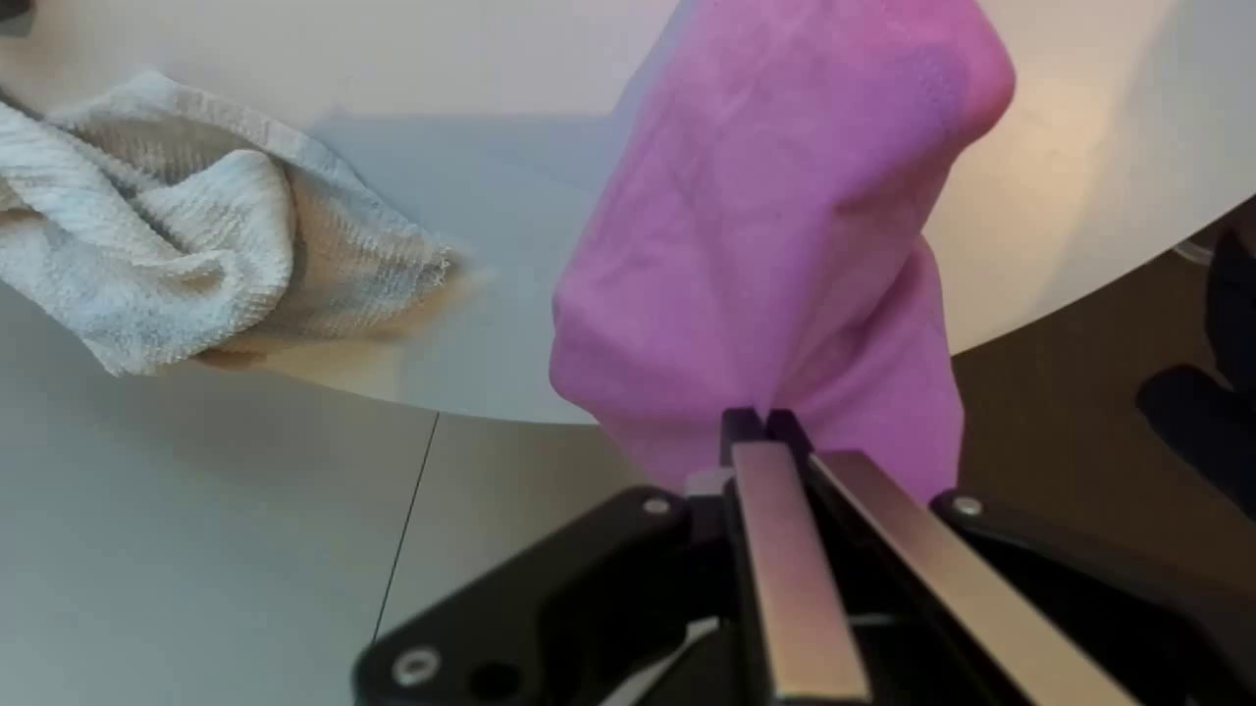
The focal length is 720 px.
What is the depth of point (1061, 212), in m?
0.39
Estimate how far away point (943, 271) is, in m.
0.42
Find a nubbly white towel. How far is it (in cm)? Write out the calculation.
Location: (202, 238)
Edges: (199, 90), (238, 358)
Size in pixels = sqrt((238 - 199)^2 + (358 - 90)^2) = 271 px
Real size: about 15.1 cm
Depth = focal length * real size / size in pixels = 720 * 15.1 / 271 = 40.1 cm
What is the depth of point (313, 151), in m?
0.37
